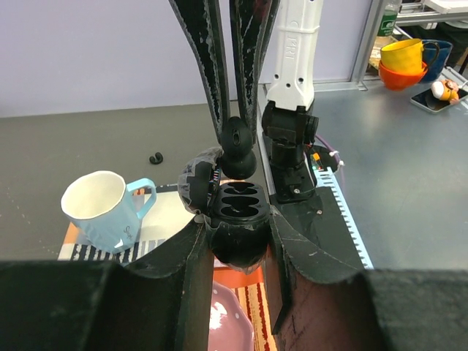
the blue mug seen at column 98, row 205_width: 11.4 centimeters
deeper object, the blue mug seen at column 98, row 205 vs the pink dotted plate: The blue mug
